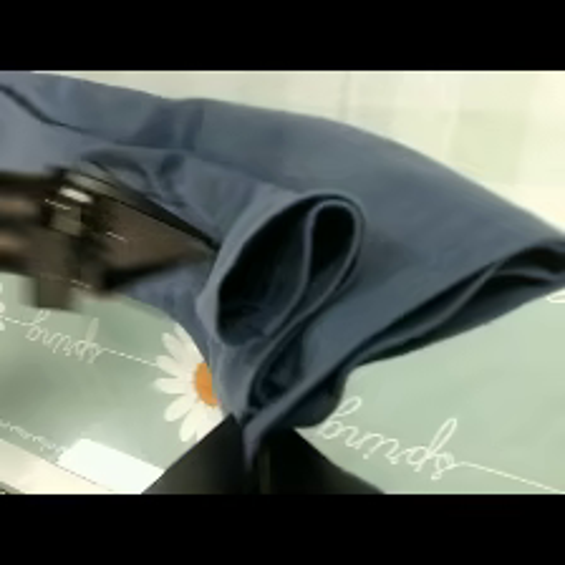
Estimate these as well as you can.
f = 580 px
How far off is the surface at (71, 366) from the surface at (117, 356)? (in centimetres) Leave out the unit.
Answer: 5.7
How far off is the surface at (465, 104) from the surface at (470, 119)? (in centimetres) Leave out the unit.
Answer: 1.0
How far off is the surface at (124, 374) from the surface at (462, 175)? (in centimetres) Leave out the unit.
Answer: 31.6
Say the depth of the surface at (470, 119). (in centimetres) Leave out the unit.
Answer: 34.6
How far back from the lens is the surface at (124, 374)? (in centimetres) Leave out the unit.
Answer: 50.8
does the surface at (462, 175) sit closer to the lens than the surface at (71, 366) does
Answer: Yes
